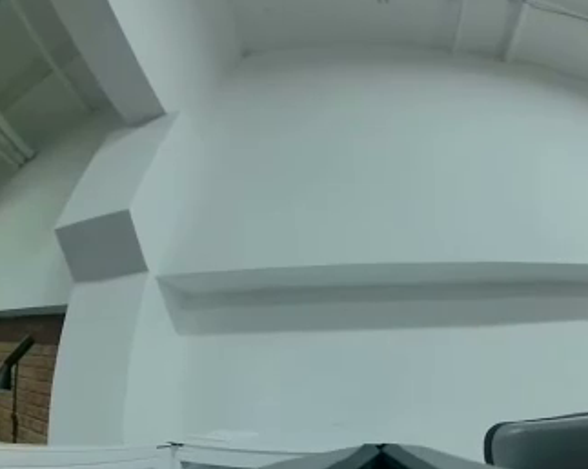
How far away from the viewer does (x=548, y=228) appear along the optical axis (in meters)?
0.680

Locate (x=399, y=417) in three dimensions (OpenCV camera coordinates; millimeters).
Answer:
(278, 516, 620)

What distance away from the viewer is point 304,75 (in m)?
1.518

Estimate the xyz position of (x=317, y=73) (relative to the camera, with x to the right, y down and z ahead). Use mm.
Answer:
(86, -887, 1507)

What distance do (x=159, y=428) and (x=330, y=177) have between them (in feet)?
3.305

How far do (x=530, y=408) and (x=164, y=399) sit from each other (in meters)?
1.200

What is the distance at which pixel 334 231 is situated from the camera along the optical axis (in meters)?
0.848

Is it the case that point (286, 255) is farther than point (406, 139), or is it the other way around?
point (406, 139)

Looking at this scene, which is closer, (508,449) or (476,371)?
(508,449)

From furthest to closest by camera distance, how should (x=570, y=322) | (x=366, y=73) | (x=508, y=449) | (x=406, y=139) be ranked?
(x=366, y=73), (x=406, y=139), (x=570, y=322), (x=508, y=449)

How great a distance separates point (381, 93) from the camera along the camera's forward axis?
50.29 inches

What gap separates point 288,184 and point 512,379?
1002 mm

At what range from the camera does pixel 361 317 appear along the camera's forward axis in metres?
0.829

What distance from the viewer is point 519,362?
0.593 meters

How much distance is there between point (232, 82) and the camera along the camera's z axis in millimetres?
1650

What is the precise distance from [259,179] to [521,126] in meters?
1.175

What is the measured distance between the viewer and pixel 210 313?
0.984 meters

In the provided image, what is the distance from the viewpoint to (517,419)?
499 millimetres

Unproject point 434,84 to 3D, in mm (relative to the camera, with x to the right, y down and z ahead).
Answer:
(652, -817, 1282)

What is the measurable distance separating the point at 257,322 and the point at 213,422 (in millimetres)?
356

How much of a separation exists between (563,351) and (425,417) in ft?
1.813

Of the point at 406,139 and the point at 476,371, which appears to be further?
the point at 406,139

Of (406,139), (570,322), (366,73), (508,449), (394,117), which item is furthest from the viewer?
(366,73)
